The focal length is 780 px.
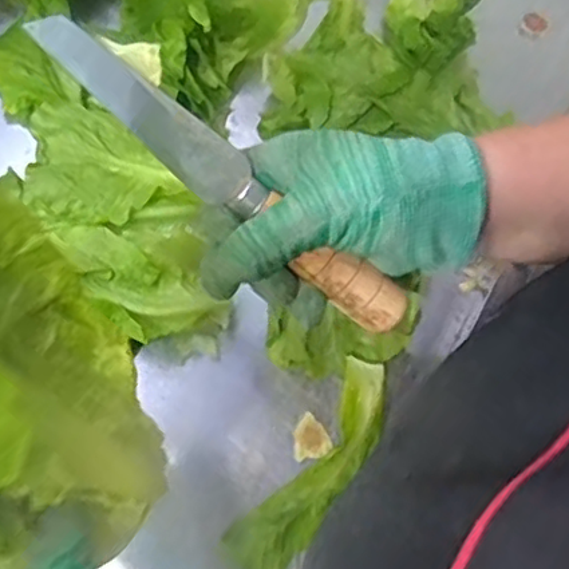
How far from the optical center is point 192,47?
0.494 meters

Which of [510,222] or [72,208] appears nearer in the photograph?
[510,222]

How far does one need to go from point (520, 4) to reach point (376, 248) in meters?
0.331

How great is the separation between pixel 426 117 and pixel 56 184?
0.240m

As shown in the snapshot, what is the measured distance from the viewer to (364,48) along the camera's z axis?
0.526 m

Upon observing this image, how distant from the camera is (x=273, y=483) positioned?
0.471m

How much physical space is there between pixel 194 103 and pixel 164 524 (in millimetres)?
255

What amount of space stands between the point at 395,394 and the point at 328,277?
6.65 inches

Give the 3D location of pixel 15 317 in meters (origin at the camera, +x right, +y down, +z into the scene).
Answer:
(-0.086, 0.011, 0.243)

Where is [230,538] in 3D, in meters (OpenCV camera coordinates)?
(-0.032, 0.148, 0.452)

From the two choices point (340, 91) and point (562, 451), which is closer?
point (562, 451)

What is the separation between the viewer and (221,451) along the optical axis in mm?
474

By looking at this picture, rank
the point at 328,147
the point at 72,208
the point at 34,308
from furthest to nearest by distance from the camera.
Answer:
the point at 72,208 → the point at 328,147 → the point at 34,308

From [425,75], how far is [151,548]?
340 mm

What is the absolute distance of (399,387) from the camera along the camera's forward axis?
0.501 meters

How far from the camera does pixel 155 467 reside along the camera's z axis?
301 mm

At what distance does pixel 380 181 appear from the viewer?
33.0 centimetres

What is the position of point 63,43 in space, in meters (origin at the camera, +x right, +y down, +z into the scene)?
(-0.092, -0.100, 0.315)

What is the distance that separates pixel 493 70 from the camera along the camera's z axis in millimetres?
558

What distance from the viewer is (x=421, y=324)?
20.54 inches

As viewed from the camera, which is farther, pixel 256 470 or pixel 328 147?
pixel 256 470

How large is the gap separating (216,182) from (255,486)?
20.7cm

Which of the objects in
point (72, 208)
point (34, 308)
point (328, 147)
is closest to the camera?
point (34, 308)
